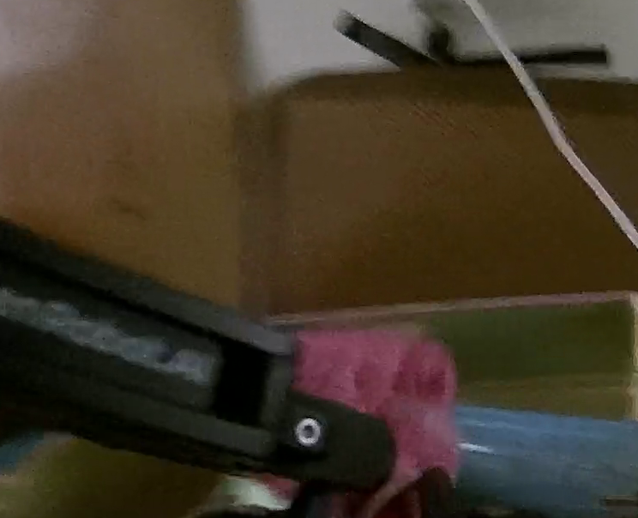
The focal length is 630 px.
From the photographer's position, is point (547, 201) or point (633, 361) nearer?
point (633, 361)

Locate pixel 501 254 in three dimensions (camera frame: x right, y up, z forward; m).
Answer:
(0.138, 0.005, 0.473)

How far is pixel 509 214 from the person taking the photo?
47.0 cm

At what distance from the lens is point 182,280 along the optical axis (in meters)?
0.54

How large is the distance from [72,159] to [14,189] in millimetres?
71

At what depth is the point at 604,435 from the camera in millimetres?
248

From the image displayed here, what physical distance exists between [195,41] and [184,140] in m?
0.08

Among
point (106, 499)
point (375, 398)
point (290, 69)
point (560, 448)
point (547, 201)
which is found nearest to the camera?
point (375, 398)

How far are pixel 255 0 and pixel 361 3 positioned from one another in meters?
0.09

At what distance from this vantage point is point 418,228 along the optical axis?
487mm

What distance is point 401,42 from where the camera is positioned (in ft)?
1.64

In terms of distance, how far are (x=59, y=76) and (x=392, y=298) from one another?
0.35 meters

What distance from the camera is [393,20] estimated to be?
19.63 inches

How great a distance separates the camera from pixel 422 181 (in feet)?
1.59

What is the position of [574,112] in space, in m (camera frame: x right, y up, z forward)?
(0.193, 0.116, 0.456)

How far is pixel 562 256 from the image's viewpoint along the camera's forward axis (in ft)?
1.52

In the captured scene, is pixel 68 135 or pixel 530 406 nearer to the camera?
pixel 530 406

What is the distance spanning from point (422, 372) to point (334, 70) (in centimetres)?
40.8

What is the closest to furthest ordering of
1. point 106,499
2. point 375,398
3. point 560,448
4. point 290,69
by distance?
point 375,398 < point 560,448 < point 106,499 < point 290,69

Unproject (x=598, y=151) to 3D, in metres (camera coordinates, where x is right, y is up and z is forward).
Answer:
(0.211, 0.087, 0.454)

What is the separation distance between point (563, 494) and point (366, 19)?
400 mm

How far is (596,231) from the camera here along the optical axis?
1.499 feet
